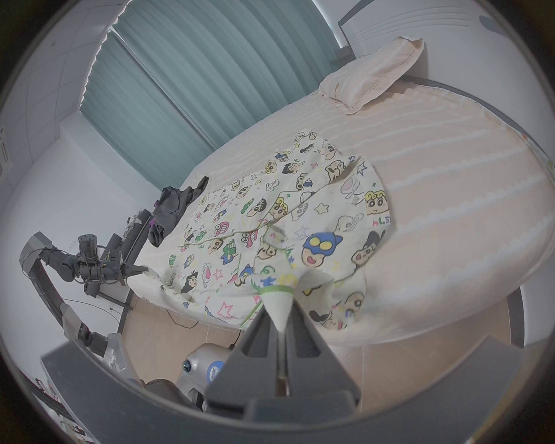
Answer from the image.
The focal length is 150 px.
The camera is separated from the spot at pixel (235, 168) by 0.626 meters.
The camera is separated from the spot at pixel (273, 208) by 0.294 meters.
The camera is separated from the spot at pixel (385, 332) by 0.124 meters.
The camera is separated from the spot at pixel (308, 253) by 0.178 meters.
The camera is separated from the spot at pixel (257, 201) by 0.346 meters.
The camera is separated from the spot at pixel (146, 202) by 2.160 meters.
